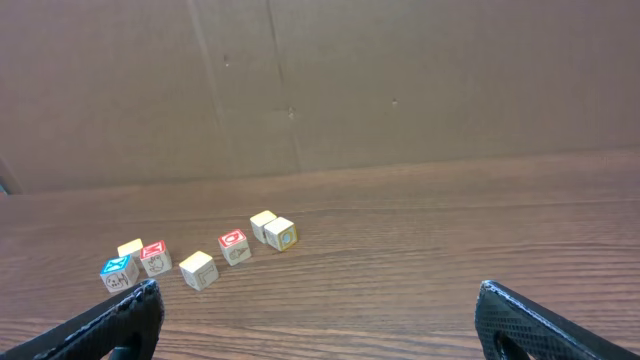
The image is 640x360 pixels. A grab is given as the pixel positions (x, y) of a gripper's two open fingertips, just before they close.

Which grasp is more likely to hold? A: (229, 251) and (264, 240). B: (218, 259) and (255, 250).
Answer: B

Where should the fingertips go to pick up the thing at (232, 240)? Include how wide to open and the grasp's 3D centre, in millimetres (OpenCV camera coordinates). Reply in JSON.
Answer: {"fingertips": [[217, 259], [256, 245]], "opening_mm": 52, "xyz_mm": [-105, 97, 427]}

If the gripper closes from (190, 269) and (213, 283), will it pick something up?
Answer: Yes

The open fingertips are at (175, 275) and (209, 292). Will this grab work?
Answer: Yes

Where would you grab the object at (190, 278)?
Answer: [[179, 289], [221, 264]]

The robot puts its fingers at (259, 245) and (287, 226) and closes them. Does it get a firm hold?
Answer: Yes

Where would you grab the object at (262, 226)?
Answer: [[249, 231], [300, 241]]

